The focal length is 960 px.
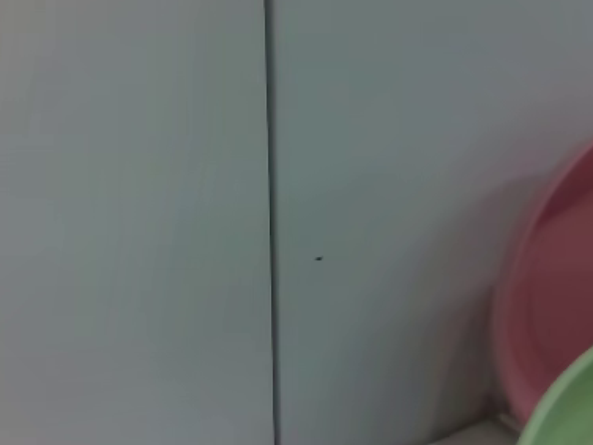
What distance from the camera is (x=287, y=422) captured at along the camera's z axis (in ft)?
1.596

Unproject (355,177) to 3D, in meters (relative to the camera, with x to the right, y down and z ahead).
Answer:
(0.028, -0.021, 0.456)

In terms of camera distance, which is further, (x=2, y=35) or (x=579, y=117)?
(x=579, y=117)

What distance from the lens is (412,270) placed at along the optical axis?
1.651ft

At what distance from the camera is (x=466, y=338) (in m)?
0.548

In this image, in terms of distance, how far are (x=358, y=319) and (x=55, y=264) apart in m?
0.175

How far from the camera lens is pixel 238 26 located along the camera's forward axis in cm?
38.8

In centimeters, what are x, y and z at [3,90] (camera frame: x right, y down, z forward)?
(-10.5, -4.7, 33.9)

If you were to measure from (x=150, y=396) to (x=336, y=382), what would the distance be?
110mm

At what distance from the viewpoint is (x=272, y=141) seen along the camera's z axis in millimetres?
419

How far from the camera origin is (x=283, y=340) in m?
0.465

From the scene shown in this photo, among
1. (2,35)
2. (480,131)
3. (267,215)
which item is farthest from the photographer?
(480,131)

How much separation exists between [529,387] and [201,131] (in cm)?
22.3

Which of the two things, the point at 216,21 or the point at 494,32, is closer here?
the point at 216,21

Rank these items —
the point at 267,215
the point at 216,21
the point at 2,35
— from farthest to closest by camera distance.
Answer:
the point at 267,215 → the point at 216,21 → the point at 2,35

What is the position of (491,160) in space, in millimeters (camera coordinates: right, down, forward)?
(101, -33, 509)

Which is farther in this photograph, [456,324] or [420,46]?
[456,324]

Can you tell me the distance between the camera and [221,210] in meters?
0.416

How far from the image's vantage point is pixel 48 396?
1.299 feet

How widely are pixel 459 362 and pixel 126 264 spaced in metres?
0.234

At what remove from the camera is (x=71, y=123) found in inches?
14.13

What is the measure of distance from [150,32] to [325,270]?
6.14 inches

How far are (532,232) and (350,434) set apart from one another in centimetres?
14.7
